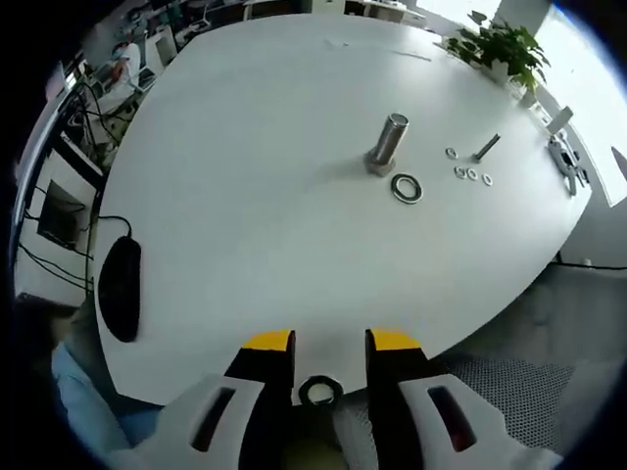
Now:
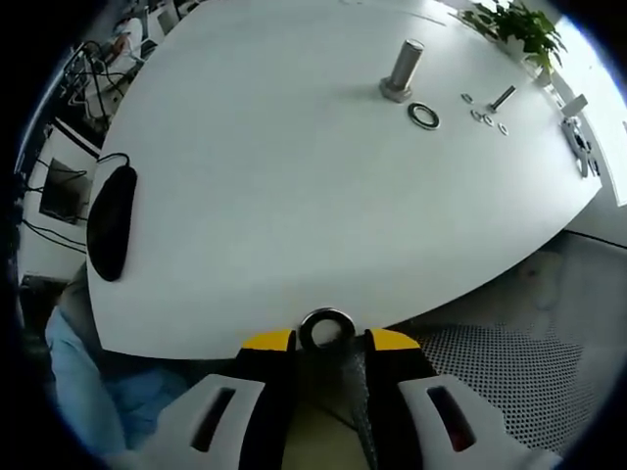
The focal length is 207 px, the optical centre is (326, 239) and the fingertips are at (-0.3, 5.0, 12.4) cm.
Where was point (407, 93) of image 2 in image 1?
[390, 166]
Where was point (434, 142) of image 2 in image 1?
[416, 213]
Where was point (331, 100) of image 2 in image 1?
[316, 182]
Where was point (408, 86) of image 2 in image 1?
[391, 160]
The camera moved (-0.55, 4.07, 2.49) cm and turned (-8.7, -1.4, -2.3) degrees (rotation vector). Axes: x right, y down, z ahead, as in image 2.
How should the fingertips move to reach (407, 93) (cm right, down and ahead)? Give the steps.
Same point in image 1: (390, 166)
Lens distortion: too large to triangulate
Depth by eye ~ 14.8 cm
Right of the camera ~ 7.6 cm
Down from the camera ~ -13.8 cm
From the fingertips = (right, down, depth) - fingertips = (7.6, -13.8, 14.8) - (-0.3, 5.0, 12.4) = (7.9, -18.8, 2.4) cm
Would the fingertips close on that exact spot? no
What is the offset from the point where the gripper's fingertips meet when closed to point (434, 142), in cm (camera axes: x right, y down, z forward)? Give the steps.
Same point in image 1: (416, 213)
Lens distortion: too large to triangulate
Depth by eye ~ 15.2 cm
Right of the camera ~ 9.7 cm
Down from the camera ~ -8.7 cm
From the fingertips = (right, down, depth) - fingertips = (9.7, -8.7, 15.2) - (-0.3, 5.0, 12.4) = (10.0, -13.7, 2.8) cm
Would the fingertips close on that exact spot? no
